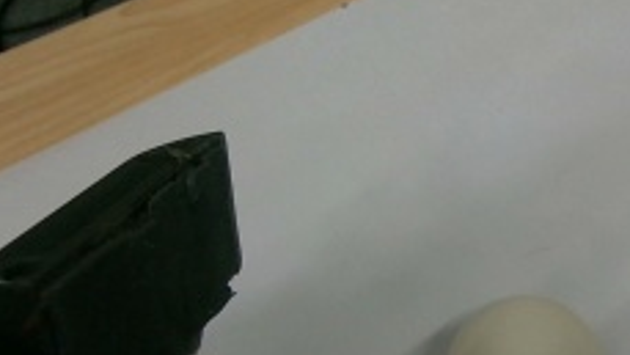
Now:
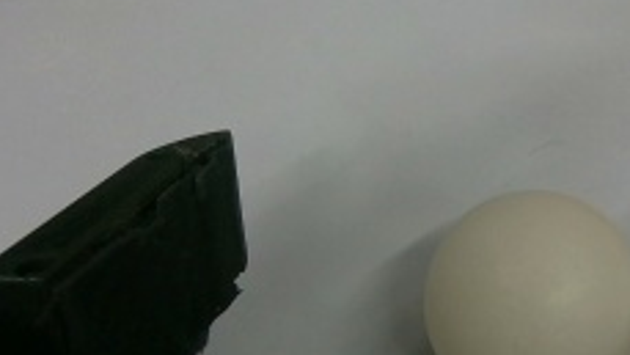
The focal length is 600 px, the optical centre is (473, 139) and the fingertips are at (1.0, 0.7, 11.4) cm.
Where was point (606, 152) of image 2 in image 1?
[588, 258]
